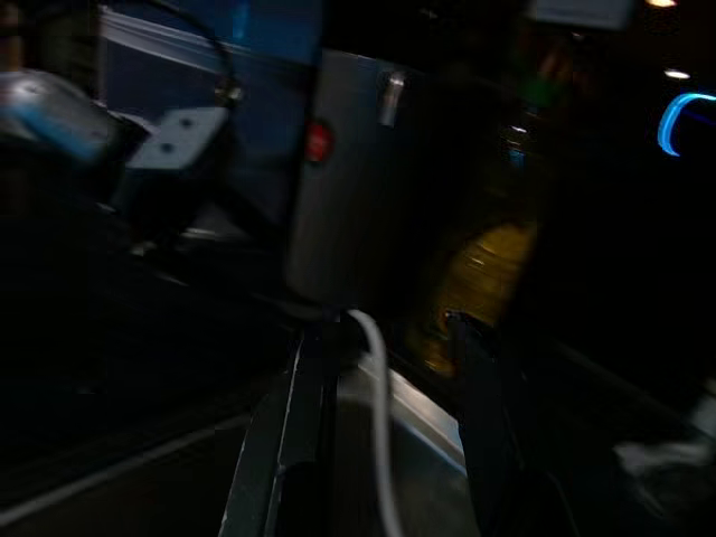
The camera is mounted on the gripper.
1. what is distance of the point at <345, 320> to the camera
Answer in a sentence.
In this image, the depth of the point at <345, 320> is roughly 46.3cm.
2. Can you tell how much farther the camera is from the point at <418, 359> than from the point at <173, 483>? Answer in a sentence.
The distance from the camera to the point at <418, 359> exceeds that to the point at <173, 483> by 12.0cm.
3. How far is the point at <655, 408> from where the picture was taken? Tell me briefly.
The point at <655, 408> is at a depth of 36.8cm.
4. Give me the range from the camera to the point at <327, 75>. Tell me briefly.
The scene depth at the point at <327, 75> is 42.2cm.
5. what depth is the point at <528, 66> at
Tell me briefly.
The point at <528, 66> appears at a camera distance of 36.8cm.
6. What distance is there between the point at <327, 75> and the point at <528, 66>? Answer in a sentence.
The distance of the point at <327, 75> from the point at <528, 66> is about 17.7cm.
7. What is the direct line distance between the point at <173, 483> and the point at <345, 320>? Answer in a sentence.
The real-world distance between the point at <173, 483> and the point at <345, 320> is approximately 21.0cm.
